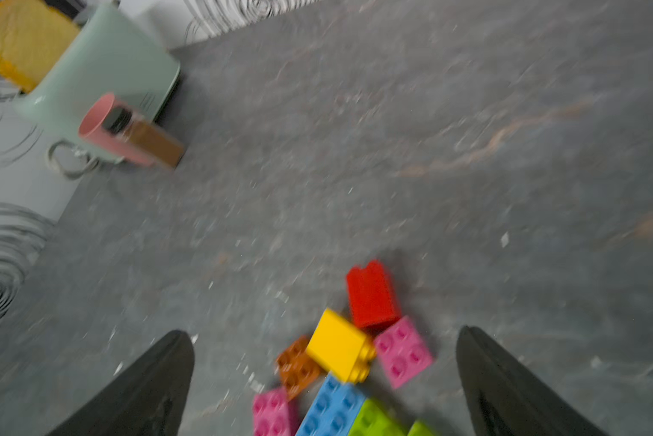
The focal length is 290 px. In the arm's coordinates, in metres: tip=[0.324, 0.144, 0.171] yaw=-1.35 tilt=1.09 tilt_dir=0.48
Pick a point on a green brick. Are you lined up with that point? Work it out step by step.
Green brick: at (371, 411)
Spot straight below the gripper: (412, 361)
Error right in the picture: about -0.034 m
Error up in the picture: about -0.027 m
Picture right, in the arm's axes = (cos(yaw), sin(yaw)) = (cos(-1.35), sin(-1.35)) = (0.219, -0.976)
Picture up, in the arm's axes = (-sin(yaw), cos(yaw)) = (0.976, 0.219)
Move = error right * picture right + error up * picture up = -0.034 * (0.219, -0.976) + (-0.027) * (0.976, 0.219) = (-0.034, 0.027) m
New position = tip + move = (0.324, 0.144) + (-0.034, 0.027) = (0.290, 0.171) m
Length of the move = sqrt((-0.034)^2 + 0.027^2) = 0.043 m
Lined up (within 0.02 m)? 0.043 >= 0.02, so no
